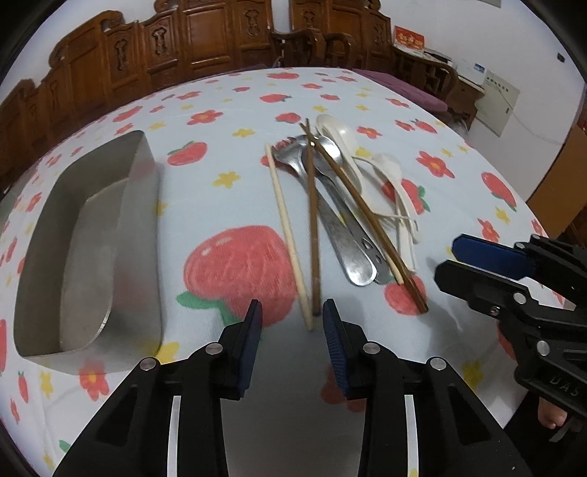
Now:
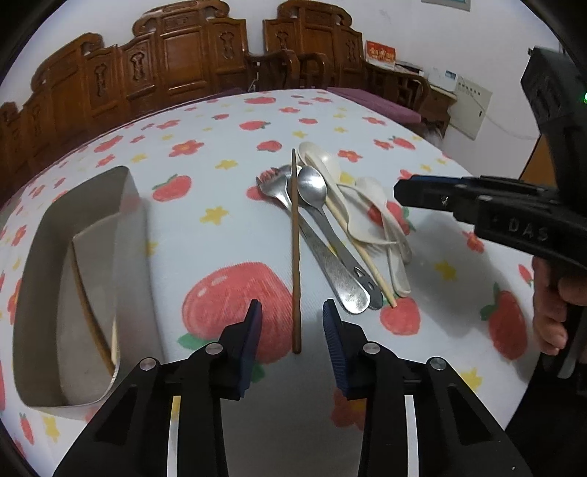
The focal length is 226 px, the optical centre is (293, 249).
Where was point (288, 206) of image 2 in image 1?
[301, 173]
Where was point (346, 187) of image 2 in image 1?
[362, 160]
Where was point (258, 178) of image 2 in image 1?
[273, 147]
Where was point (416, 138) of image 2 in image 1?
[439, 124]
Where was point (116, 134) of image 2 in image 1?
[136, 105]
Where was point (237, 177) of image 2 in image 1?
[253, 144]
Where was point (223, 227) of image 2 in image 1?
[234, 191]
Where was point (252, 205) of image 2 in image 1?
[266, 171]
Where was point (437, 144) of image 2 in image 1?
[462, 135]
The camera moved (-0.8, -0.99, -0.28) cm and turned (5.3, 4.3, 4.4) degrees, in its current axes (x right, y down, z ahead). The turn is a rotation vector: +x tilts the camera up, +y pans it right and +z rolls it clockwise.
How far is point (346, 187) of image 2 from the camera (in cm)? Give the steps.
Match in image 1: (362, 160)
Lens distortion: too large to triangulate
Depth by eye ~ 23.8 cm
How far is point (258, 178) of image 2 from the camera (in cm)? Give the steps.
Match in image 1: (273, 147)
Lens distortion: too large to triangulate
Depth by eye ~ 23.7 cm
